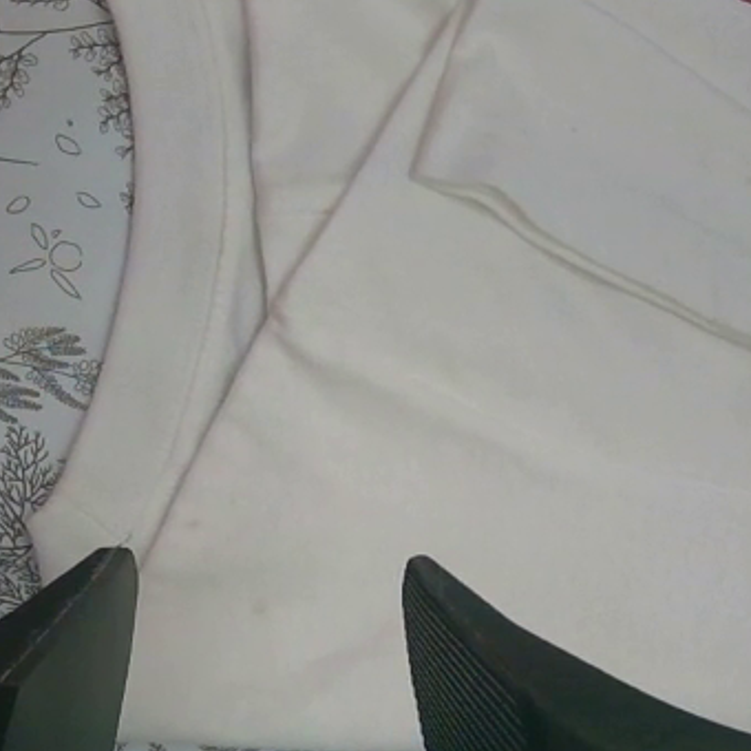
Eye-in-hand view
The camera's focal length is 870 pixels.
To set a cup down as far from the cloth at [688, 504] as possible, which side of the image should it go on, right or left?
Left.
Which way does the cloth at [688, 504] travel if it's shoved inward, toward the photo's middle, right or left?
Left.
